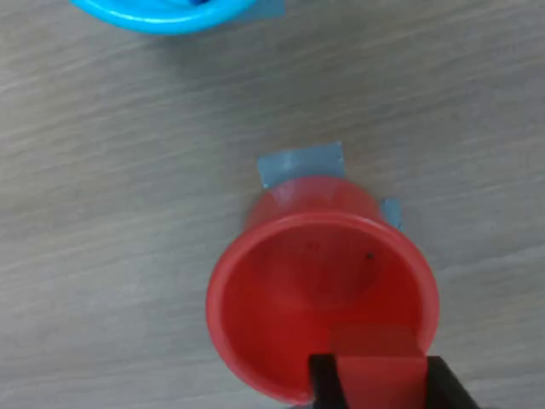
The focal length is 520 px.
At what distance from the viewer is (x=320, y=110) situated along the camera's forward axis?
257 mm

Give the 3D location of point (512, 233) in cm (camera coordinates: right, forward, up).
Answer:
(12.6, 27.6, -1.4)

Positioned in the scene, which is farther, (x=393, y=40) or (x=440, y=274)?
(x=440, y=274)

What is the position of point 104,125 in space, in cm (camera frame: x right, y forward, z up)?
(-8.5, 26.5, 4.1)

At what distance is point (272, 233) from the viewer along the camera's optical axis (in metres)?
0.20

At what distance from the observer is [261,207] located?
0.25 metres

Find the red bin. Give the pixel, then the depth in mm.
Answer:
(320, 298), 285 mm

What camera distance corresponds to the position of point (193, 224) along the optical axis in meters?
0.28

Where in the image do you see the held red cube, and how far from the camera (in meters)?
(380,361), 0.142 meters

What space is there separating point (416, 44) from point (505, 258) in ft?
0.41

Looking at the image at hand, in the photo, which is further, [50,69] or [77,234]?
[77,234]

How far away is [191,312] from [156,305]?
0.02 m

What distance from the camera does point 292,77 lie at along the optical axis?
252mm

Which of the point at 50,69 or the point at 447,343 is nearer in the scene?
the point at 50,69

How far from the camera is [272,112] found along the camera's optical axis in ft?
0.85

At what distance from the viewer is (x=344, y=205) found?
21.2 centimetres

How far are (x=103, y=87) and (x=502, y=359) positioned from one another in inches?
10.50

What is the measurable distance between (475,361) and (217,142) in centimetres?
19.6

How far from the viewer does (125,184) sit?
277mm
